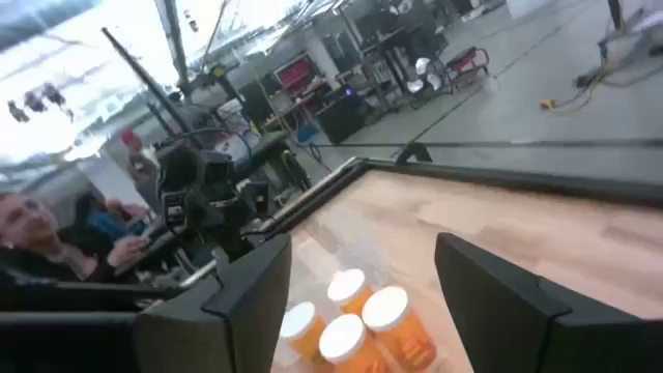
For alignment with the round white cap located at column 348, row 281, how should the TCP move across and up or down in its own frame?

Right: 6 mm / down: 162 mm

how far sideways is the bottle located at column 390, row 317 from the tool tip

Right: 38 mm

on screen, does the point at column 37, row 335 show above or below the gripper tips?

Below

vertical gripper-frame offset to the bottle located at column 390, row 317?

Down: 147 mm

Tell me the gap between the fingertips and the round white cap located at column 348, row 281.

260 mm

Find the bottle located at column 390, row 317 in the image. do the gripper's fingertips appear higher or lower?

Higher

